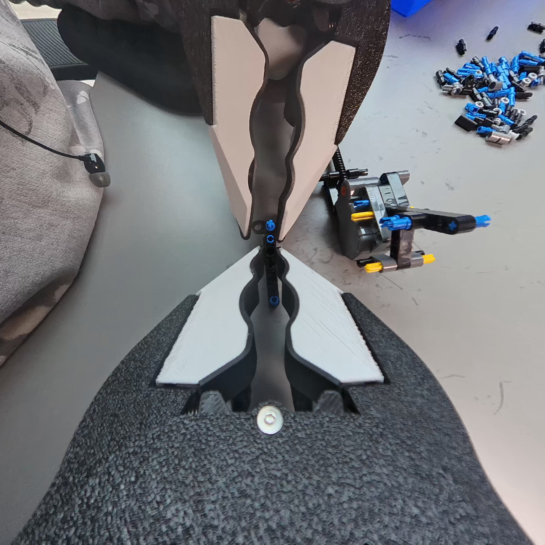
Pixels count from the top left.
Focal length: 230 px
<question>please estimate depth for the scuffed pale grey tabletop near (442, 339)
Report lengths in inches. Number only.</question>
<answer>6.2</answer>
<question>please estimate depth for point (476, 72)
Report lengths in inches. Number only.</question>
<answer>8.8</answer>
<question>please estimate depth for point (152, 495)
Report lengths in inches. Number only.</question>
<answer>1.6</answer>
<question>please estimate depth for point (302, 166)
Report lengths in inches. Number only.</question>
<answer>5.1</answer>
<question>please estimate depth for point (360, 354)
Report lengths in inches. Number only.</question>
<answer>2.8</answer>
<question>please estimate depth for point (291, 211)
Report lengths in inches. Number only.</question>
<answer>5.5</answer>
